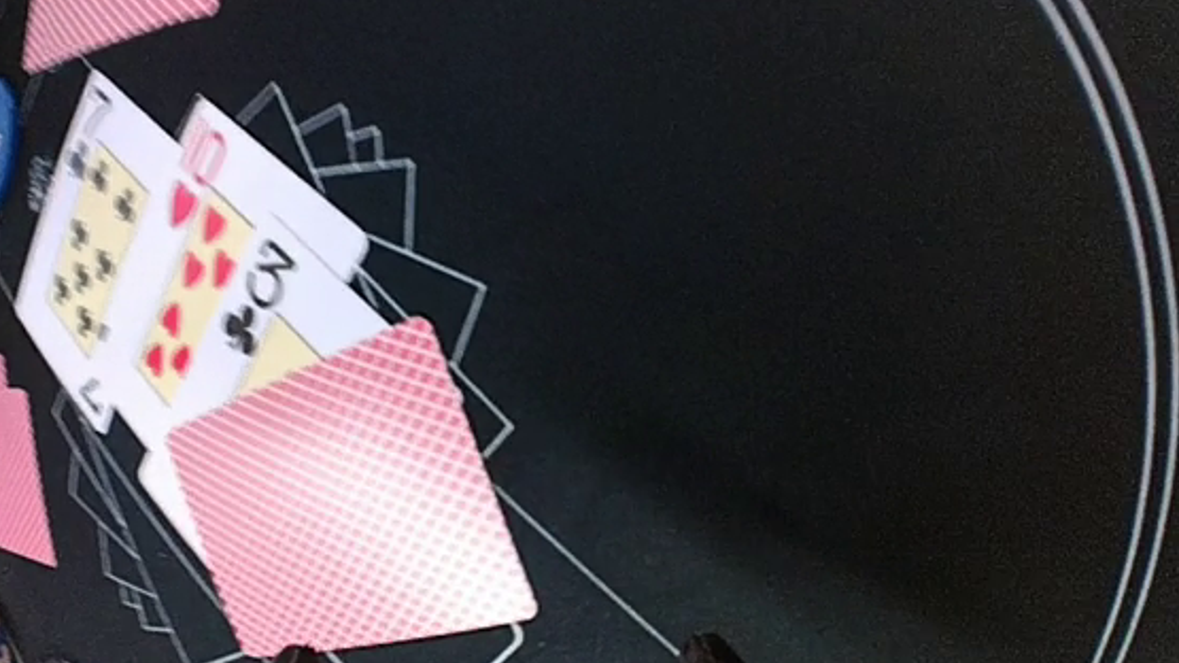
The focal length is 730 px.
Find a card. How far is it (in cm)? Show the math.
Location: (338, 491)
Edge pixels: (295, 375), (393, 641)
Span in the image = √((393 − 295)² + (641 − 375)²) = 283 px
Physical span ≈ 6.3 cm
Distance from the camera = focal length × physical span ÷ span in the image = 730 × 6.3 ÷ 283 = 16.3 cm
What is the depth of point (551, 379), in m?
0.13
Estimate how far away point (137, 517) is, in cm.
18.8
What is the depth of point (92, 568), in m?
0.20
